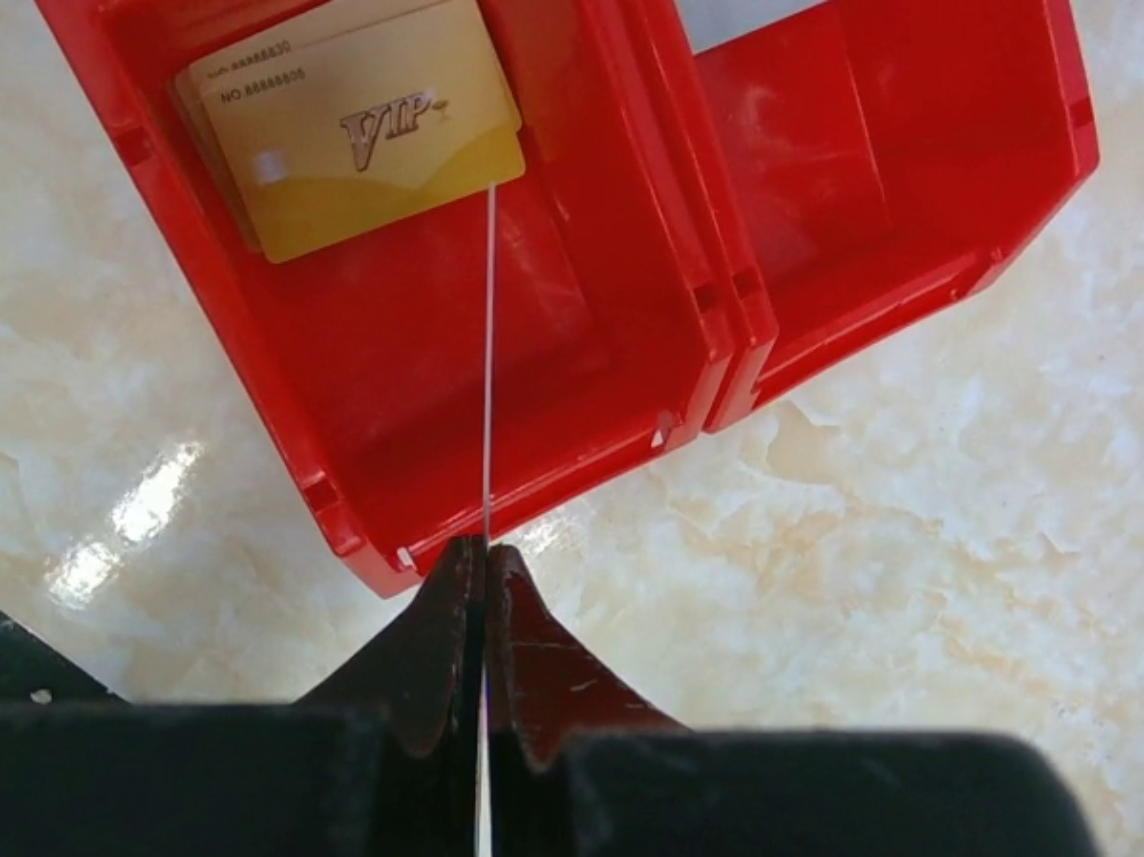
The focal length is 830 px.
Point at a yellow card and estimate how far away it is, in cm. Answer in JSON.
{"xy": [363, 128], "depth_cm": 24.3}
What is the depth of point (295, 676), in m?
0.300
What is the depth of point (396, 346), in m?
0.276
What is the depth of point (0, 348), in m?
0.251
